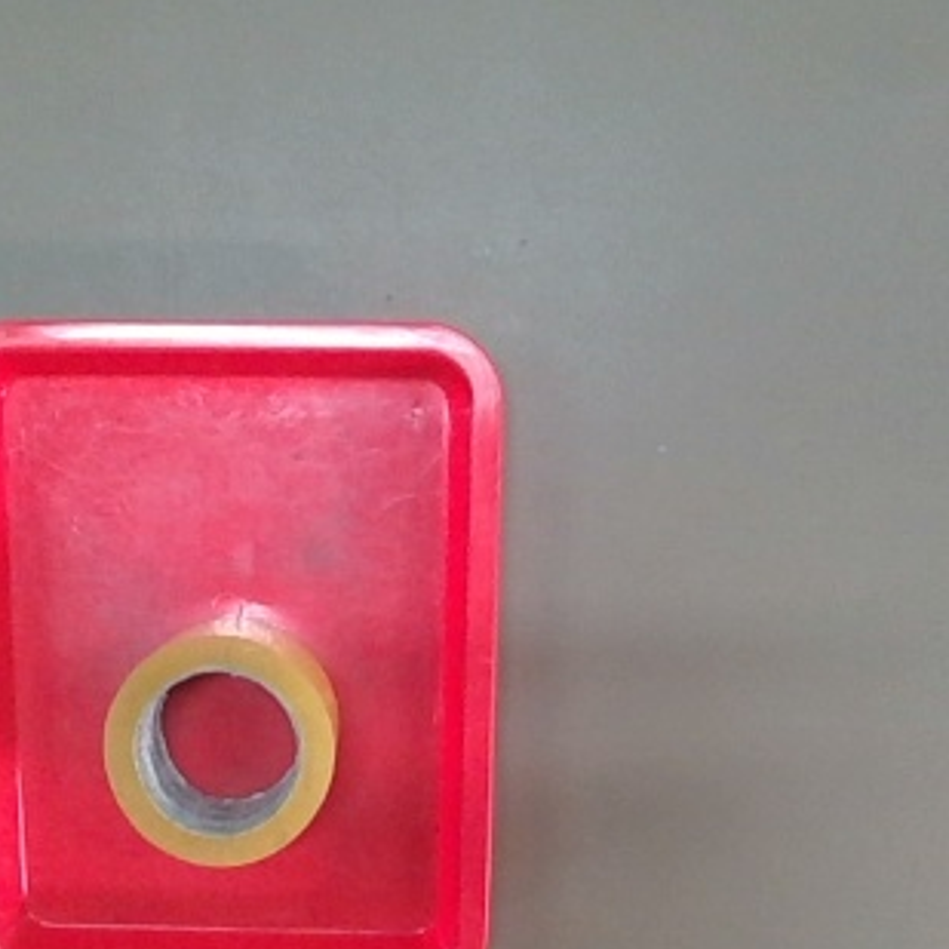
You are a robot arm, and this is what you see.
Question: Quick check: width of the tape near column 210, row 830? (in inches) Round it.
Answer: 5 inches

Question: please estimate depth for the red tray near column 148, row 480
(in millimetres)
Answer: 589 millimetres from the camera.

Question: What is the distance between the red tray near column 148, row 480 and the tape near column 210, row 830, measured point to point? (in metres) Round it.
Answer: They're about 0.17 metres apart.

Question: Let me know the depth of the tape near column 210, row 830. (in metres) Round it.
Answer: 0.58 metres.

